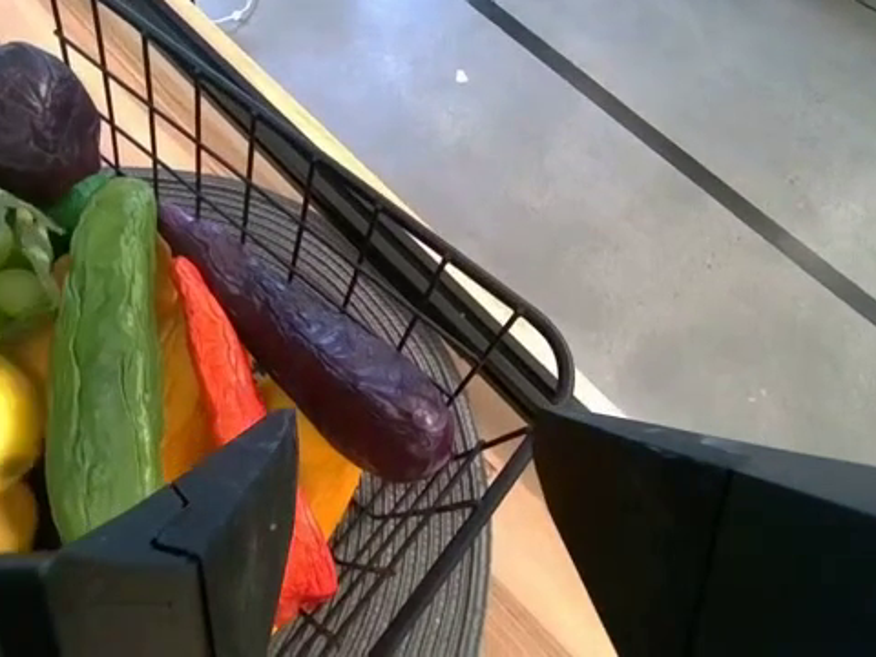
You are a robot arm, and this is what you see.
Q1. Moving rightward in the image from the cucumber at (108,347), is the gripper heading toward or away from the long eggplant at (316,347)?
A1. toward

Q2. Reading the image from right to left, which do you come to first, the long eggplant at (316,347) or the cucumber at (108,347)?
A2. the long eggplant

